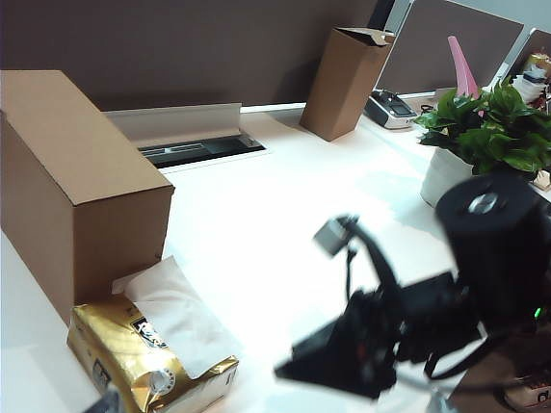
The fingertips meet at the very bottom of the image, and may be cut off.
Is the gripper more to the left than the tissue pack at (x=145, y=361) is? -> no
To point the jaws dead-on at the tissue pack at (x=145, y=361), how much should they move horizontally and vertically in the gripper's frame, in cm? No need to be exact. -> 14 cm left, 21 cm down
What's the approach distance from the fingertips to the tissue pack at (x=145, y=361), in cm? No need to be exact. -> ~22 cm
